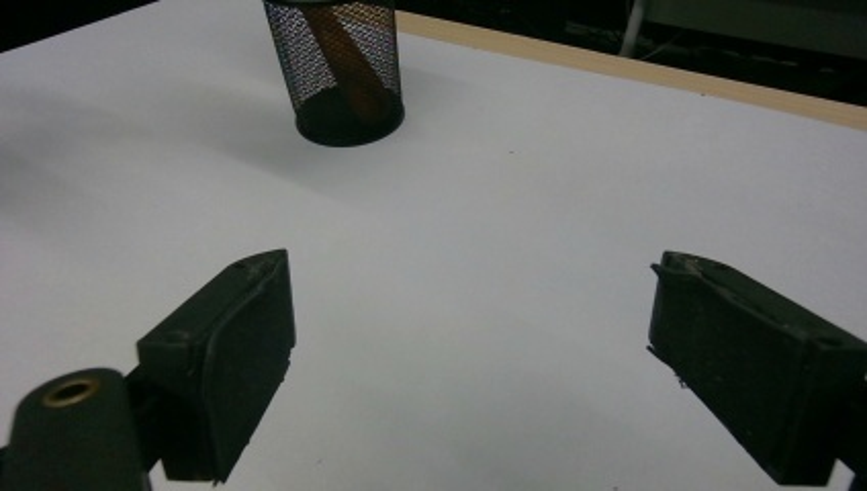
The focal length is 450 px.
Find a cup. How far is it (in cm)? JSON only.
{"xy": [338, 68], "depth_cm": 27.5}
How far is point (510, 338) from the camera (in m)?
0.204
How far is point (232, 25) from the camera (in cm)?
47.4
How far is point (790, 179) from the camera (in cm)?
27.6
